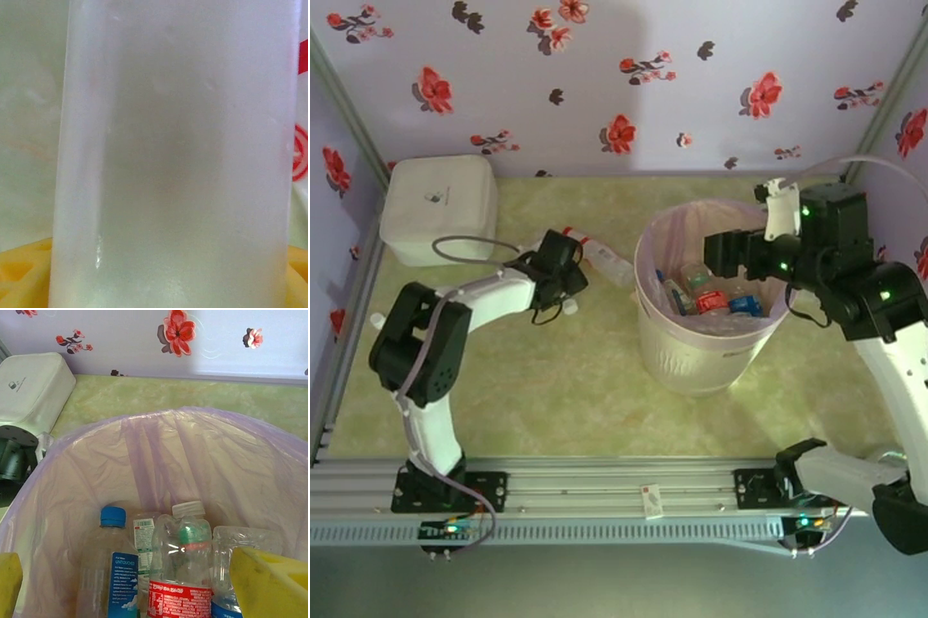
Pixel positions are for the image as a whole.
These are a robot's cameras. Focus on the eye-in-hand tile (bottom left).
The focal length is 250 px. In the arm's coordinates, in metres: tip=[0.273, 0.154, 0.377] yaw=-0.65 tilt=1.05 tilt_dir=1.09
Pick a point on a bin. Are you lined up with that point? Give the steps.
Bin: pixel (273, 454)
Spot straight below the gripper: (178, 601)
Offset right in the image ≈ 0.092 m
Offset up in the image ≈ 0.086 m
Image right, in the arm's axes = (cos(yaw), sin(yaw)) = (cos(-0.65), sin(-0.65)) = (0.796, -0.605)
Image up, in the arm's axes = (-sin(yaw), cos(yaw)) = (0.605, 0.796)
Move = offset right * image right + offset up * image up = 0.092 * (0.796, -0.605) + 0.086 * (0.605, 0.796) = (0.125, 0.013) m
Goal = tip + move = (0.273, 0.154) + (0.125, 0.013) = (0.398, 0.167) m
Length of the move = sqrt(0.125^2 + 0.013^2) = 0.126 m
Lined up (within 0.02 m)? 0.126 >= 0.02, so no
